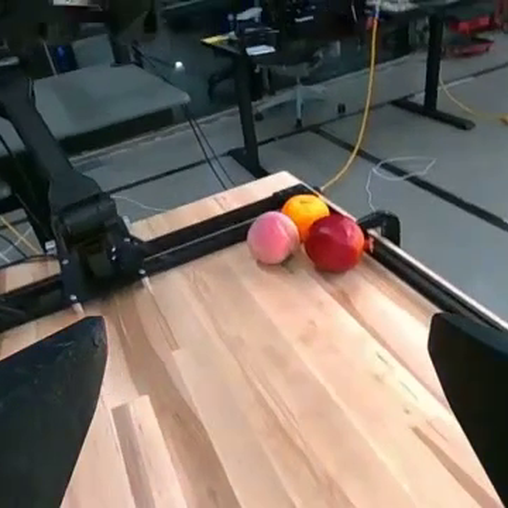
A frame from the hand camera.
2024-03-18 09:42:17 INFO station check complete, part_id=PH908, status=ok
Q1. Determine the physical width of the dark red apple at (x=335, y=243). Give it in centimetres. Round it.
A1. around 8 cm

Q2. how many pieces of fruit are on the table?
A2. there are three pieces of fruit on the table.

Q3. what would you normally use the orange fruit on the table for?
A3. eating or making juice

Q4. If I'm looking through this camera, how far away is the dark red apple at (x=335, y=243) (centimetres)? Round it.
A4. around 62 cm

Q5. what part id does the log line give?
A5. the part id in the log line is PH908.

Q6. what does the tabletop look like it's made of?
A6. light-coloured wood

